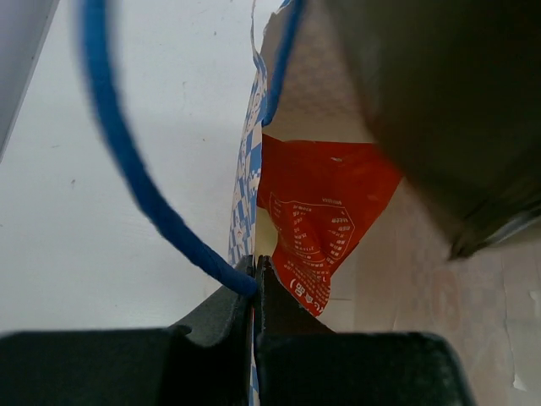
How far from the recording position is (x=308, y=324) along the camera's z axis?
7.8 cm

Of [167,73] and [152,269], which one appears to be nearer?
[152,269]

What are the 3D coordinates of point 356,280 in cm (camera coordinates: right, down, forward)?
(9.7, 9.0, 39.7)

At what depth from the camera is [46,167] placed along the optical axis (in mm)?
378

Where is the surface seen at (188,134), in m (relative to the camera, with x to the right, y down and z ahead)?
(-0.111, -0.089, 0.416)

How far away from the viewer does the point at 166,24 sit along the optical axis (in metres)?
0.441

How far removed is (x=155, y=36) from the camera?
1.426 feet

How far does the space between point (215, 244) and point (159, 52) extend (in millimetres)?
263

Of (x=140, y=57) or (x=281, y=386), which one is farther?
(x=140, y=57)

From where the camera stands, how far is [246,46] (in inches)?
17.95

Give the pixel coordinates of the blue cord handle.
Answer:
(127, 152)

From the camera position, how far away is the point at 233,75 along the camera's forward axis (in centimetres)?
44.4

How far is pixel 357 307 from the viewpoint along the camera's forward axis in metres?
0.392

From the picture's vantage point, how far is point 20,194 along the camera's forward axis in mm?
367

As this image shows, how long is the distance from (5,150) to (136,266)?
202 millimetres

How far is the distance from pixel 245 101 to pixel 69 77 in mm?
219

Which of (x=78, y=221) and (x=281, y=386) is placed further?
(x=78, y=221)

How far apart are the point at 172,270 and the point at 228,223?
0.275 feet
